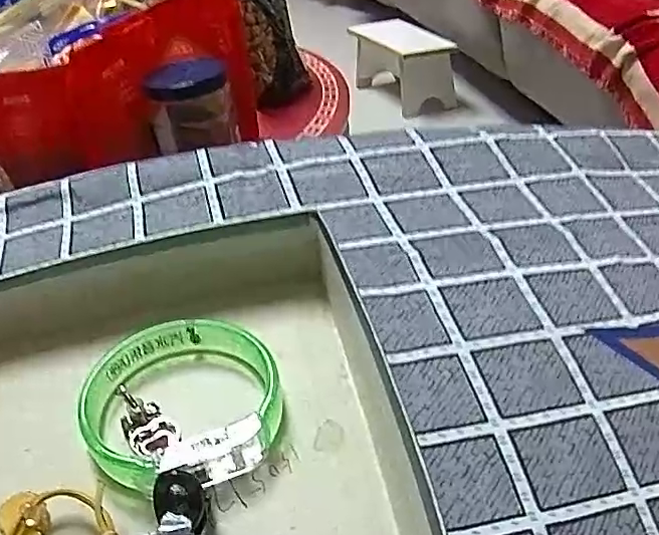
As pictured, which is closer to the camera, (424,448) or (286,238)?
(424,448)

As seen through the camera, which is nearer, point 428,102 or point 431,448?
point 431,448

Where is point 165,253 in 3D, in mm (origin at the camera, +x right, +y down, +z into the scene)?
(-68, -7, 255)

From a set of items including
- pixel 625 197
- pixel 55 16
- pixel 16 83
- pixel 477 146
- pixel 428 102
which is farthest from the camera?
pixel 428 102

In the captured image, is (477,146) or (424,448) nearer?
(424,448)

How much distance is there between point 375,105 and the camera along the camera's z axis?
1691 mm

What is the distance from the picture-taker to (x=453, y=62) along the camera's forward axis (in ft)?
5.78

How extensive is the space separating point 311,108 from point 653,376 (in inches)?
28.26

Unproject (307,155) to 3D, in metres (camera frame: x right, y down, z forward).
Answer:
(-0.010, -0.067, 0.367)

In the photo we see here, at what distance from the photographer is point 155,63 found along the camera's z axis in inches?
26.82

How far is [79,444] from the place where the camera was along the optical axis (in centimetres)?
20.9

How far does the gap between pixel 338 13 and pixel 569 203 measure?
2.36 meters

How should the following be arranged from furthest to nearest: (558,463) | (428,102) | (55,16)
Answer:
(428,102) → (55,16) → (558,463)

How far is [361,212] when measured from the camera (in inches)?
12.93

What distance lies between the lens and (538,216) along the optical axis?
32.1cm

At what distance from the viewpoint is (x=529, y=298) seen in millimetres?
269

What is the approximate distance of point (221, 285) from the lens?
264mm

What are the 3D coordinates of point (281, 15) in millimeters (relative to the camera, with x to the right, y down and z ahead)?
(-48, -379, 870)

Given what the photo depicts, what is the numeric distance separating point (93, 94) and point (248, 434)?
0.53m

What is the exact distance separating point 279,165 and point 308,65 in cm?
72.4

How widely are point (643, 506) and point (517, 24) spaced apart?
4.282ft

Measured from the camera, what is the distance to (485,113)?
5.376 feet

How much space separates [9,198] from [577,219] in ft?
1.10
